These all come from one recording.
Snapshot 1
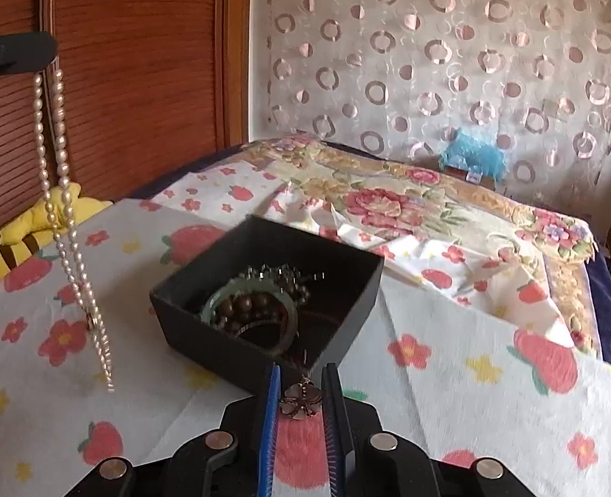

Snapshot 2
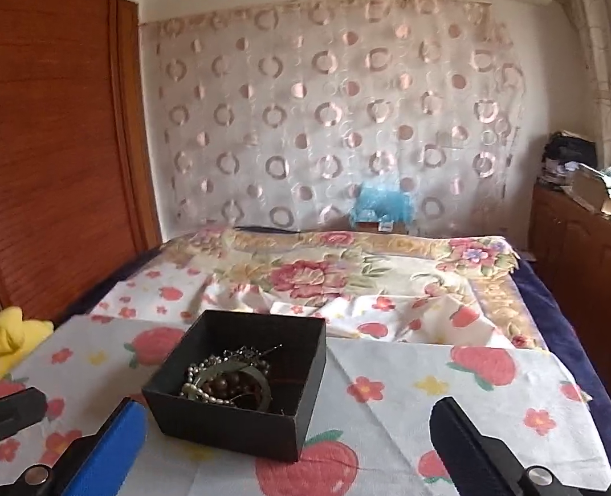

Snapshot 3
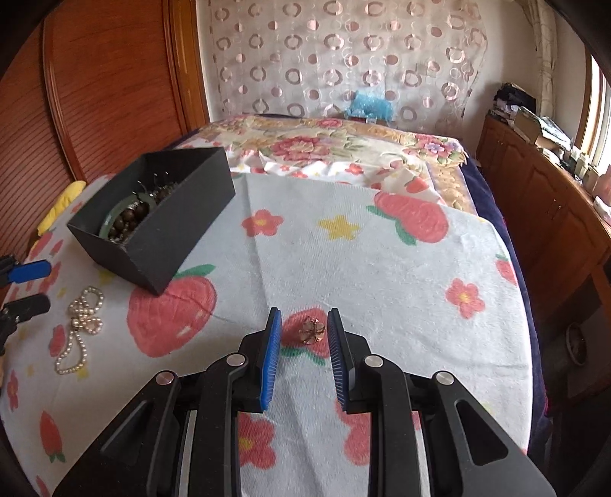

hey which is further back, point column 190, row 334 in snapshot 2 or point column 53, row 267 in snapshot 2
Comparing point column 190, row 334 in snapshot 2 with point column 53, row 267 in snapshot 2, the object at greater depth is point column 53, row 267 in snapshot 2.

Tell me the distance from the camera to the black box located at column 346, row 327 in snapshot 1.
The black box located at column 346, row 327 in snapshot 1 is at a depth of 0.216 m.

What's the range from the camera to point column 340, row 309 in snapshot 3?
Point column 340, row 309 in snapshot 3 lies at roughly 0.143 m from the camera.

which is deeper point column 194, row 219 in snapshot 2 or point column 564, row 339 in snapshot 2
Of point column 194, row 219 in snapshot 2 and point column 564, row 339 in snapshot 2, the camera is farther from point column 194, row 219 in snapshot 2.

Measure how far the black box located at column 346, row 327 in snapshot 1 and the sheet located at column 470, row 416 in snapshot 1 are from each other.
Going straight from the black box located at column 346, row 327 in snapshot 1 to the sheet located at column 470, row 416 in snapshot 1 covers 0.114 m.

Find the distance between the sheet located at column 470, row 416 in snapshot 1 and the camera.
From the lens, the sheet located at column 470, row 416 in snapshot 1 is about 0.204 m away.

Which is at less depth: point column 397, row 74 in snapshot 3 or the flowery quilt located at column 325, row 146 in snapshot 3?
From the camera's viewpoint, the closer of point column 397, row 74 in snapshot 3 and the flowery quilt located at column 325, row 146 in snapshot 3 is the flowery quilt located at column 325, row 146 in snapshot 3.

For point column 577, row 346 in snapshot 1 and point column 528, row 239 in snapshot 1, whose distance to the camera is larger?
Comparing point column 577, row 346 in snapshot 1 with point column 528, row 239 in snapshot 1, the object at greater depth is point column 528, row 239 in snapshot 1.

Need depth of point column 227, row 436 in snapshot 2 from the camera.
The distance between the lens and point column 227, row 436 in snapshot 2 is 0.234 m.

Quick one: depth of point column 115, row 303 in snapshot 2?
Point column 115, row 303 in snapshot 2 sits 0.886 m from the camera.

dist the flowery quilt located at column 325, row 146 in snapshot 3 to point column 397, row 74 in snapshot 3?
Going straight from the flowery quilt located at column 325, row 146 in snapshot 3 to point column 397, row 74 in snapshot 3 covers 1.154 m.

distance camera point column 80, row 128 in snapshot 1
Point column 80, row 128 in snapshot 1 sits 0.777 m from the camera.

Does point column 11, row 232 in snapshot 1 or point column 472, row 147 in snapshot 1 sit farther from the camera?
Between point column 11, row 232 in snapshot 1 and point column 472, row 147 in snapshot 1, the one lying at greater depth is point column 472, row 147 in snapshot 1.

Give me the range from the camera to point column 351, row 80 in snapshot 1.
Point column 351, row 80 in snapshot 1 appears at a camera distance of 1.910 m.

